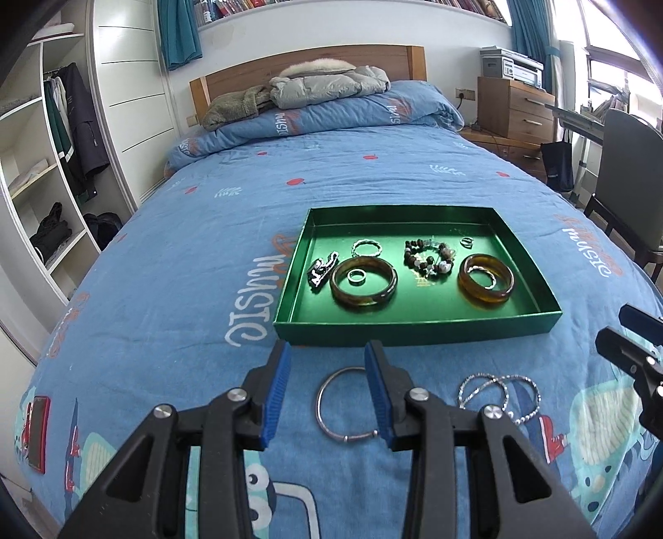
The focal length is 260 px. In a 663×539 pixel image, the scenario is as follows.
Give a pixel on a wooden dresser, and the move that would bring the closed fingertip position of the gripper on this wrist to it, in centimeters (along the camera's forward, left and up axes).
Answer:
(514, 107), offset (88.3, -119.5, 113.7)

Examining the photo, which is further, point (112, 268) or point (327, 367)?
point (112, 268)

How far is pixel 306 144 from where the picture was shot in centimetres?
89.4

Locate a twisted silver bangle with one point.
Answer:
[366,248]

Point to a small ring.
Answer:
[468, 242]

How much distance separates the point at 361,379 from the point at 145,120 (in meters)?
1.792

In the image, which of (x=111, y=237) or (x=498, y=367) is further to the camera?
(x=111, y=237)

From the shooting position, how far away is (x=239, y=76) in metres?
1.188

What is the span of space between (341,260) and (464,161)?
0.593 m

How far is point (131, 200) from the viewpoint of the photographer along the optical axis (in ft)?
3.456

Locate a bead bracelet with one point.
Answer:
(428,260)

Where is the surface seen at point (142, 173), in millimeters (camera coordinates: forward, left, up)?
(1107, 1092, 622)

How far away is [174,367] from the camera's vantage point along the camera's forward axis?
238mm

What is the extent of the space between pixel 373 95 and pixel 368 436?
4.494ft

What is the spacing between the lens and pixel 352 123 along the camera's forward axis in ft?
3.430

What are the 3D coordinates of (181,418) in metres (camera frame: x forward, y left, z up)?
(0.066, 0.050, -0.047)

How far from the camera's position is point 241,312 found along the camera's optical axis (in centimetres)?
28.4

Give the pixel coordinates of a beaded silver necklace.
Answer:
(499, 390)

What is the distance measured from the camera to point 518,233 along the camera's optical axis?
34.0cm

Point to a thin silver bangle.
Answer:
(337, 404)

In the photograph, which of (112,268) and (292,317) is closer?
(292,317)

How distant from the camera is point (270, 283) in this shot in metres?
0.314

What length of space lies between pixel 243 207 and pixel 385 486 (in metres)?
0.524
